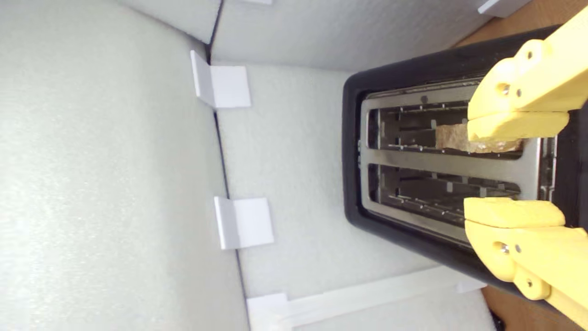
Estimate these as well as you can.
Prompt: Distance of the point at (245, 208) relative to the point at (158, 121) (inches)? Digits only.
Response: 7.0

Prompt: does the point at (289, 271) sit further than 36 in away from the lens
Response: no

Prompt: Of the two, the point at (245, 208) and the point at (158, 121), which is closest to the camera?
Response: point at (158, 121)

Prompt: Can you estimate how far the point at (289, 271) is from the point at (421, 15) (inches)? Digits only.
Response: 16.5

